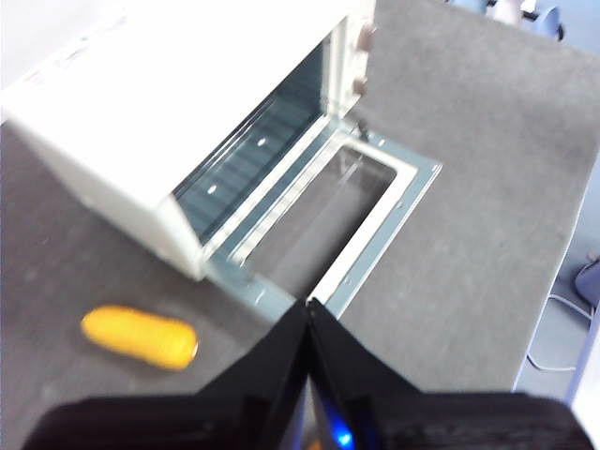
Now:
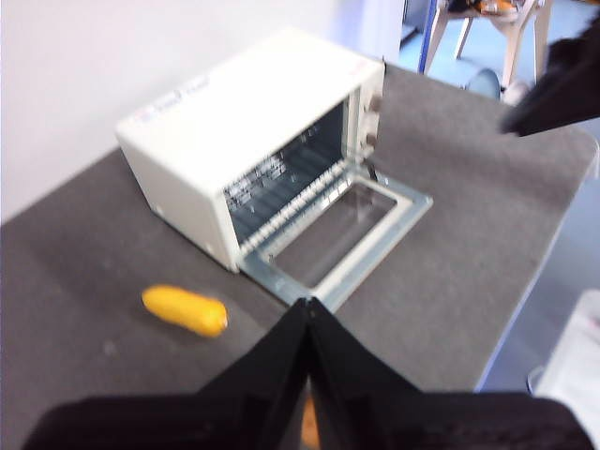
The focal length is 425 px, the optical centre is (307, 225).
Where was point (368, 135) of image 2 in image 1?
[355, 81]
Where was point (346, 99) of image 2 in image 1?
[327, 37]
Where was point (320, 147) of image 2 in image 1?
[293, 101]
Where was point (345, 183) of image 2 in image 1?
[328, 149]
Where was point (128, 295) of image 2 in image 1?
[64, 318]
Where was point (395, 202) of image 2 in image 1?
[394, 171]
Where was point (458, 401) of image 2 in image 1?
on the gripper
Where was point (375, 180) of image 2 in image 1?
[366, 141]
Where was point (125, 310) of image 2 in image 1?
[61, 340]
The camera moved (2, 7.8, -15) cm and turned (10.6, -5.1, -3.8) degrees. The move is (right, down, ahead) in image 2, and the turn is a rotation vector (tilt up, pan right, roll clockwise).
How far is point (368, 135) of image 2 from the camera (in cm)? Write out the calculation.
In image 1: (355, 81)
Lens distortion: small
Corrected for the turn = (355, 81) rotated by (-10.6, 5.1, 3.8) degrees = (398, 168)
Parallax in y = 168 - 135 = 33 px
Pixels from centre = 168 - 225 = -57 px
Depth = (focal length * move down - pixels from centre * move ahead) / parallax = (425 * 7.8 - (-57) * (-15)) / 33 = (3315 - 855) / 33 = 2460 / 33 = 74.5 cm
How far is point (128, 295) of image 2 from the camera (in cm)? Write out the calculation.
In image 1: (64, 318)
Lens distortion: small
Corrected for the turn = (64, 318) rotated by (-10.6, 5.1, 3.8) degrees = (92, 383)
Parallax in y = 383 - 295 = 88 px
Pixels from centre = 383 - 225 = 158 px
Depth = (focal length * move down - pixels from centre * move ahead) / parallax = (425 * 7.8 - 158 * (-15)) / 88 = (3315 - (-2370)) / 88 = 5685 / 88 = 64.6 cm
